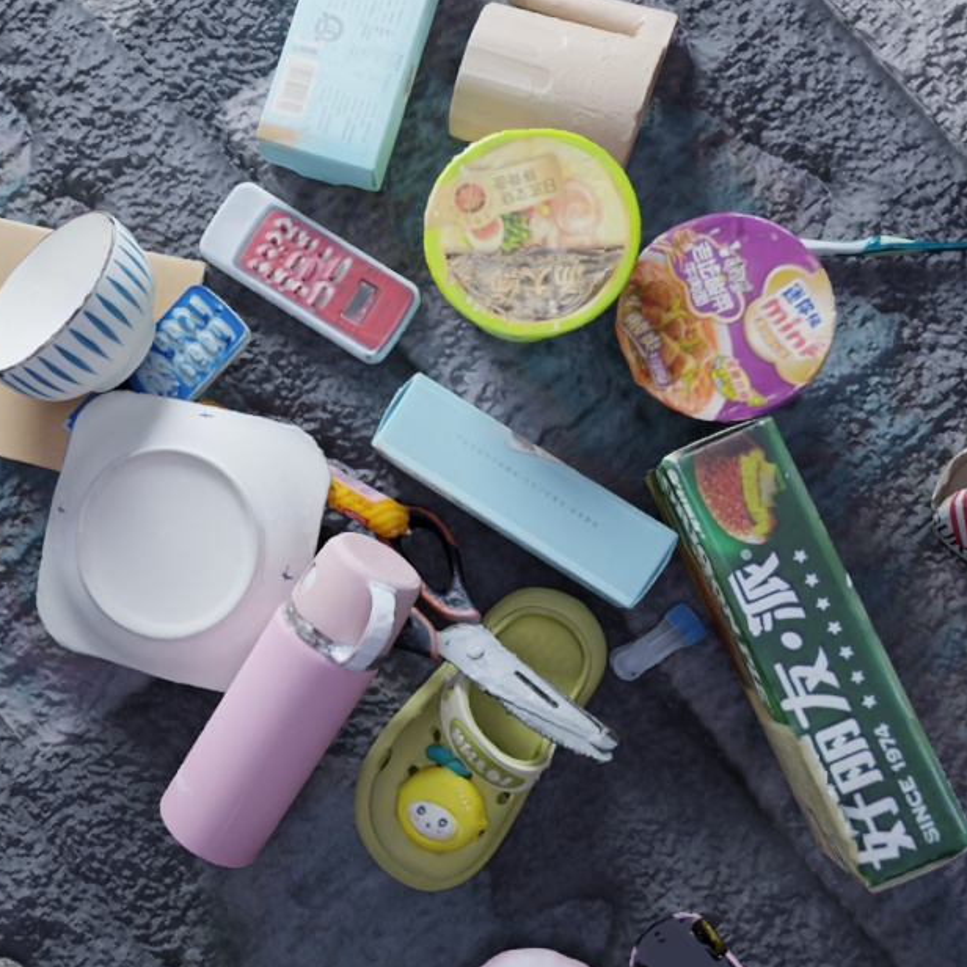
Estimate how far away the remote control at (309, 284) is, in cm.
87.3
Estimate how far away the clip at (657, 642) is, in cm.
83.1
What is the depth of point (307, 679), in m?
0.762
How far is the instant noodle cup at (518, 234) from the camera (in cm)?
80.6
